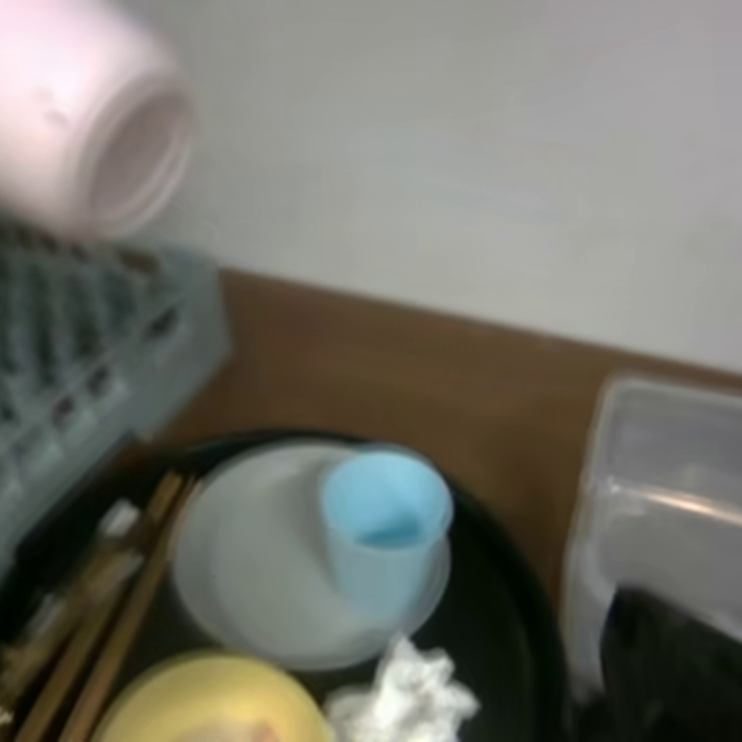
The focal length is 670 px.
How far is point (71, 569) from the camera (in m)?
0.471
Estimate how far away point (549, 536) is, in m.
0.478
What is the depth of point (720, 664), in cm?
7.0
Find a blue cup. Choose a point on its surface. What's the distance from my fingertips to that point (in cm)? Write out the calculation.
Where the fingertips would meet: pixel (276, 614), depth ≈ 9.5 cm
Blue cup: pixel (388, 503), depth ≈ 43.6 cm
Forward = object depth - fingertip depth = 43.6 - 9.5 = 34.1 cm
Right of the fingertips ≈ 7.2 cm
Down from the fingertips ≈ 5.3 cm
Distance = sqrt(forward^2 + right^2 + down^2) = sqrt(34.1^2 + 7.2^2 + 5.3^2) = 35.3 cm
